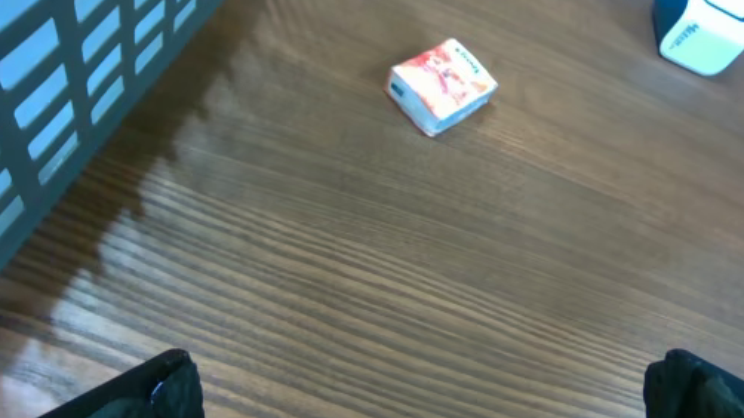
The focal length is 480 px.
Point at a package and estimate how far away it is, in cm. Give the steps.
Location: (440, 85)
Edges: (417, 57), (465, 116)
Apparent span = √((465 − 417)² + (116 − 57)²) = 76 px
Real span ≈ 5.5 cm
Depth = focal length × real span / apparent span = 480 × 5.5 / 76 = 34.7 cm
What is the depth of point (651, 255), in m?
0.39
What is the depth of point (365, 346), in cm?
27.1
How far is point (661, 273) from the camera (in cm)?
38.3
